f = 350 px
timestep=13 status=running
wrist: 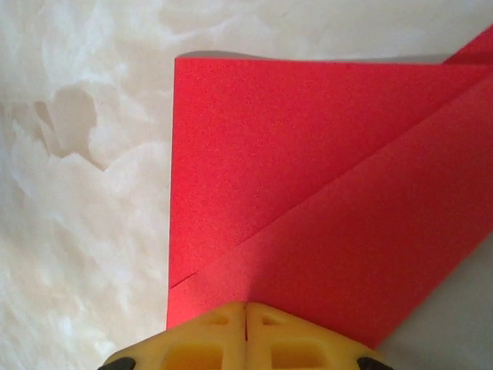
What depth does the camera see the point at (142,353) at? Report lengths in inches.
2.6in

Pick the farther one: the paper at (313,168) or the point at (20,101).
the point at (20,101)

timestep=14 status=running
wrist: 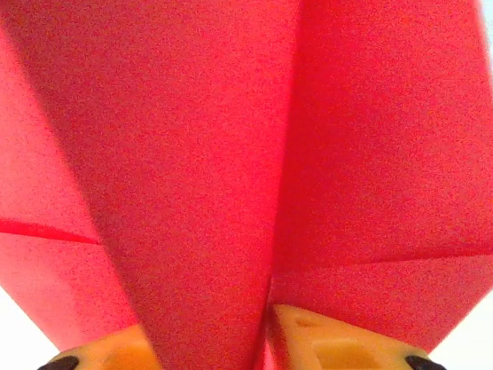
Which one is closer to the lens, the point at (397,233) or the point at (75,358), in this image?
the point at (75,358)

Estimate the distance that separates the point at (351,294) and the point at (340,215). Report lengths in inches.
0.8in

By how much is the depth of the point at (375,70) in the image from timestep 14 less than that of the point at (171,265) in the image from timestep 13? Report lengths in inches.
1.0in

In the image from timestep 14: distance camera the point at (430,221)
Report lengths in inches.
3.5in

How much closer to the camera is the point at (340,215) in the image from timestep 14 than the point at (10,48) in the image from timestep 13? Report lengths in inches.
2.0in

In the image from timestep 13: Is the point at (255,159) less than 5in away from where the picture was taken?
yes

